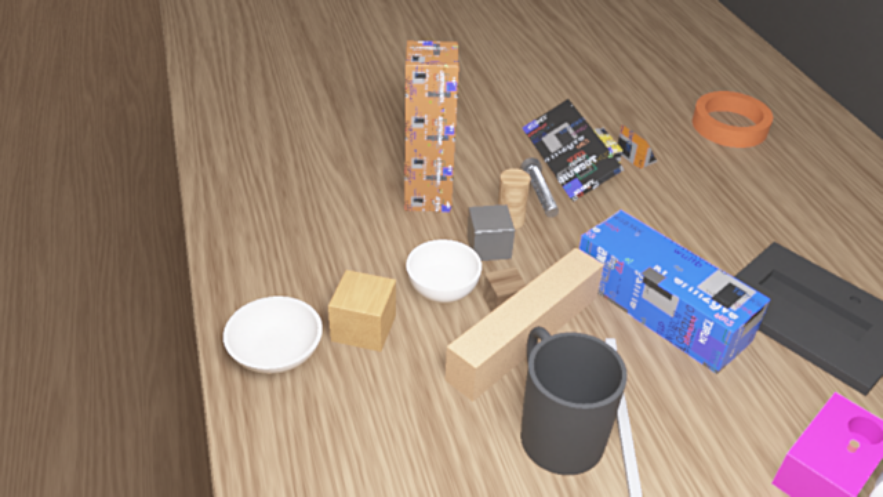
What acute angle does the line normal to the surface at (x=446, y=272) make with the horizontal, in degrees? About 89 deg.
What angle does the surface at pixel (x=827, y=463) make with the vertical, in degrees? About 90 deg.
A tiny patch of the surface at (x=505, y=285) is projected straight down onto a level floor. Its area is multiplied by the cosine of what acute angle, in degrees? About 0 deg.
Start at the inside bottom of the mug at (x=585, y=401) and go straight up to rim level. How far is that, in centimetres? About 9.4 centimetres.
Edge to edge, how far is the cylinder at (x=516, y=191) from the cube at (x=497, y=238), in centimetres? About 1.1 centimetres.
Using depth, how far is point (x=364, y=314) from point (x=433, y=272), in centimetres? About 13.0 centimetres.
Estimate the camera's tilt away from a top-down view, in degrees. About 48 deg.
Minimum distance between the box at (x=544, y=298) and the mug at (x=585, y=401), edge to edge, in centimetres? About 1.3 centimetres.
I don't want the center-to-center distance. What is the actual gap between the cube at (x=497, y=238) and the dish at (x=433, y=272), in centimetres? About 1.3 centimetres.
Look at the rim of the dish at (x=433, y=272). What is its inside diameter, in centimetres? About 7.2 centimetres.
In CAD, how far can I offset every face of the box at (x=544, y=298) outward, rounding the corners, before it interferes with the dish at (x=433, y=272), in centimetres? About 5.1 centimetres.
